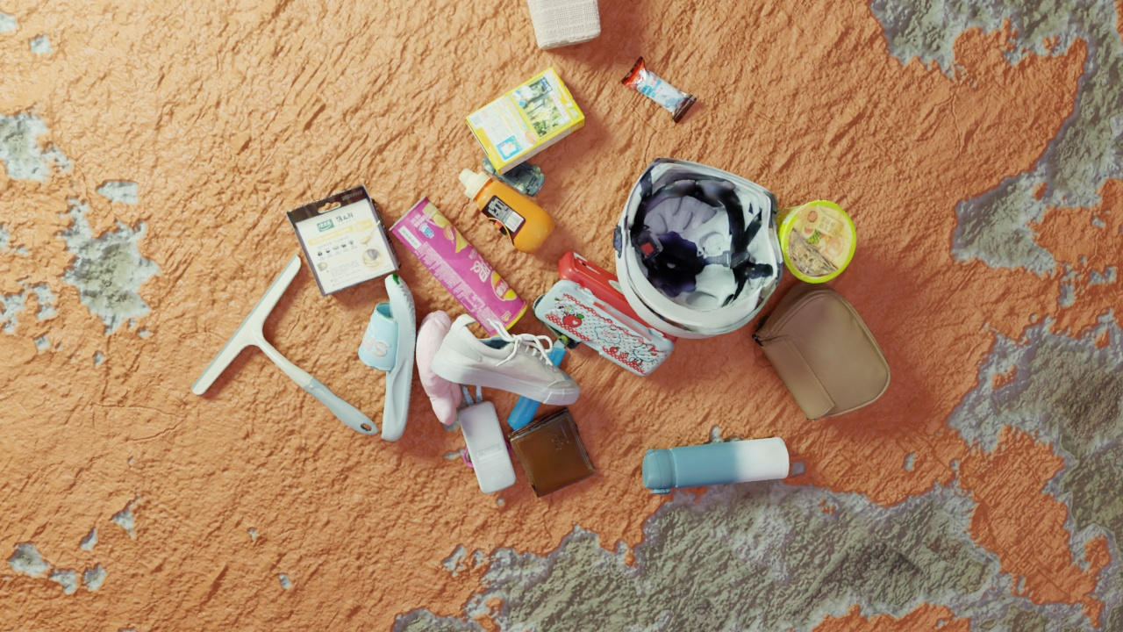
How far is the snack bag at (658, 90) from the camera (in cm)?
112.8
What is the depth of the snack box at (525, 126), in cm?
109.5
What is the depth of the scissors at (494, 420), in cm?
120.1
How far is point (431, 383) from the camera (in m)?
1.096
